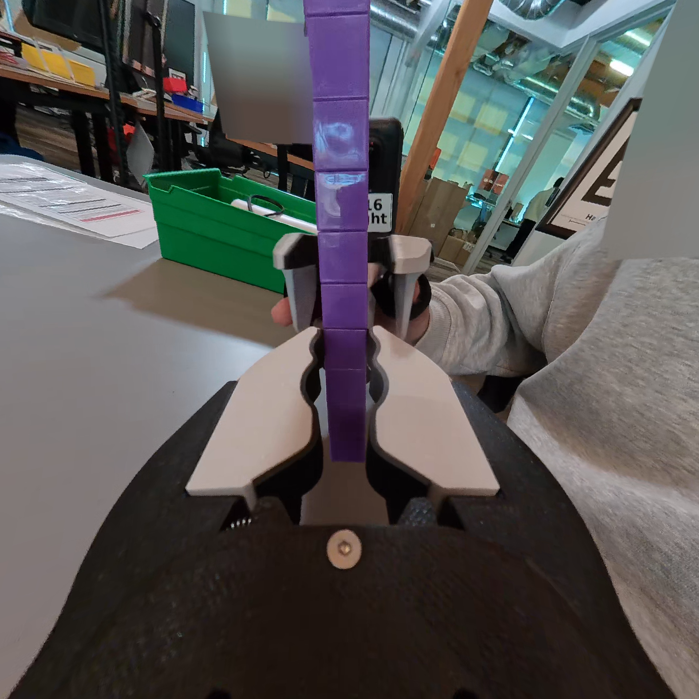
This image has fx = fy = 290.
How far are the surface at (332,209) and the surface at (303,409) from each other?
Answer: Approximately 7.3 centimeters.
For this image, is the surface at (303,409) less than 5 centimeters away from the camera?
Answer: No.
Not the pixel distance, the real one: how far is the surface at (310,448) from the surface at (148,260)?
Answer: Approximately 44.5 centimeters.
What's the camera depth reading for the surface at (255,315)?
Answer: Approximately 37.0 centimeters.
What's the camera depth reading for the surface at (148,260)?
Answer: Approximately 39.9 centimeters.
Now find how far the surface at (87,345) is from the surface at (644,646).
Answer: Approximately 41.9 centimeters.
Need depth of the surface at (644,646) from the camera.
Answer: Approximately 14.8 centimeters.
